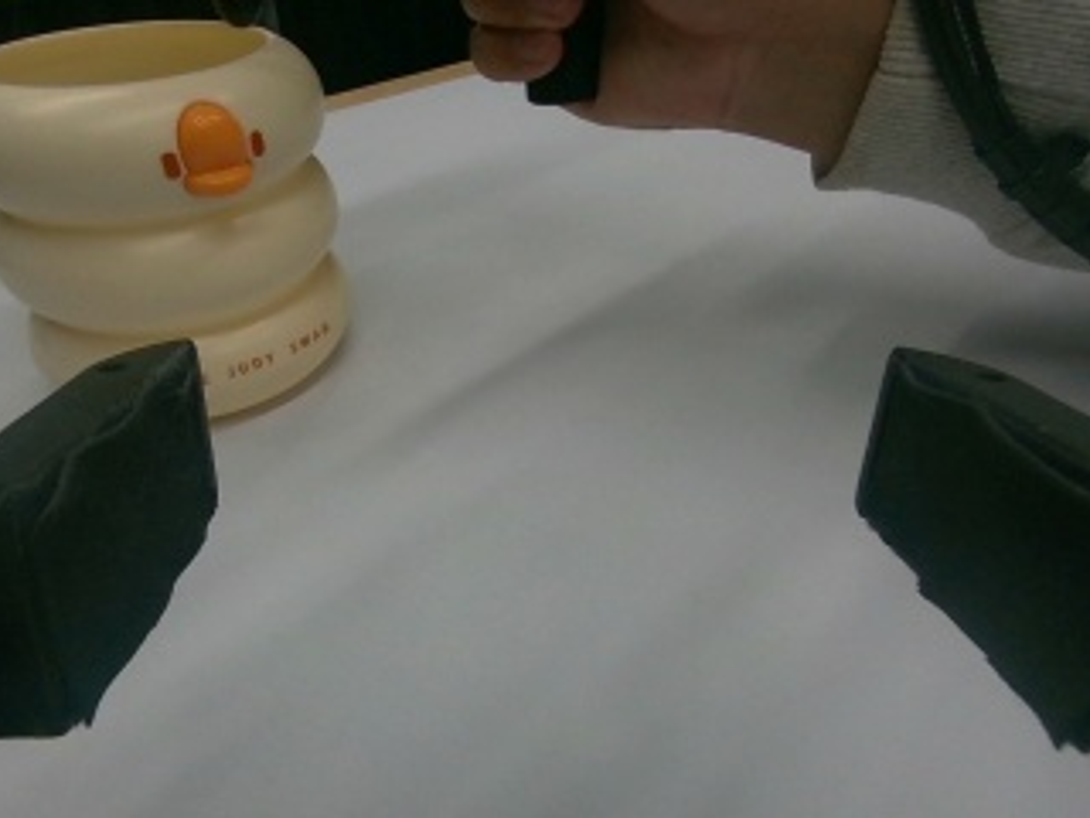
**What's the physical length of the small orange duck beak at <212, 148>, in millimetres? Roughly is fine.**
about 22 mm

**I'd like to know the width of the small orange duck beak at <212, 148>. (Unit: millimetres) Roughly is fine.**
about 15 mm

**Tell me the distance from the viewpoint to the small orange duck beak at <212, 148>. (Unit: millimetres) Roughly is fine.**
about 180 mm

